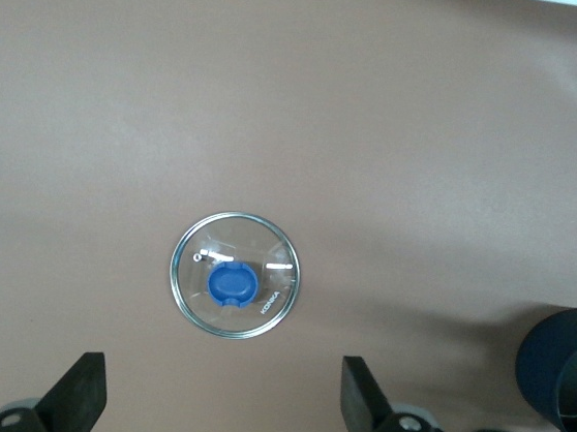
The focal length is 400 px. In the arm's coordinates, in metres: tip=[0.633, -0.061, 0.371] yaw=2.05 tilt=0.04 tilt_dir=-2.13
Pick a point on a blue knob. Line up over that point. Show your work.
Blue knob: at (233, 279)
Going straight down, the gripper lands at: (247, 264)
Offset right in the image ≈ -0.018 m
Offset up in the image ≈ -0.019 m
Image right, in the arm's axes = (cos(yaw), sin(yaw)) = (cos(2.05), sin(2.05)) = (-0.461, 0.887)
Image up, in the arm's axes = (-sin(yaw), cos(yaw)) = (-0.887, -0.461)
Move = offset right * image right + offset up * image up = -0.018 * (-0.461, 0.887) + (-0.019) * (-0.887, -0.461) = (0.025, -0.007) m
Goal = tip + move = (0.633, -0.061) + (0.025, -0.007) = (0.658, -0.068) m
Distance to move = sqrt(0.025^2 + (-0.007)^2) = 0.026 m
Lined up already (within 0.02 m)? 0.026 >= 0.02, so no
